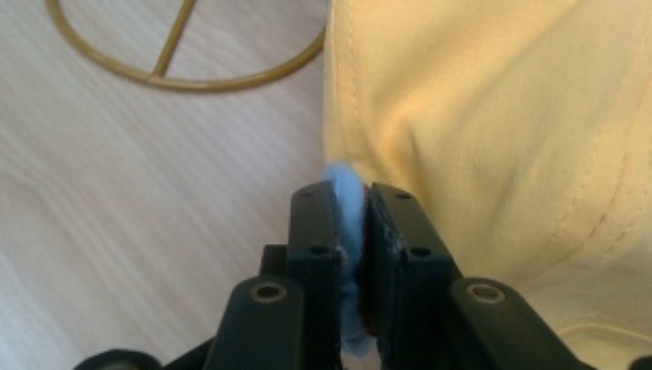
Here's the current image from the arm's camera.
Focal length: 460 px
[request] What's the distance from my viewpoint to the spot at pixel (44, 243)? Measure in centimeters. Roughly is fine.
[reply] Looks like 17 centimeters.
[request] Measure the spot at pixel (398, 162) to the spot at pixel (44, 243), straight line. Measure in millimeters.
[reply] Straight line: 139 millimeters.
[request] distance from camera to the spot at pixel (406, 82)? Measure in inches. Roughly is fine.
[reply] I'd estimate 5 inches.
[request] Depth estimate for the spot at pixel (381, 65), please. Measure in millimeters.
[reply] I'd say 135 millimeters.
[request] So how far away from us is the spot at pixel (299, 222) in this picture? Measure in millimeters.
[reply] Estimated at 90 millimeters.
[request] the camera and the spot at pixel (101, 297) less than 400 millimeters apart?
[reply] Yep.
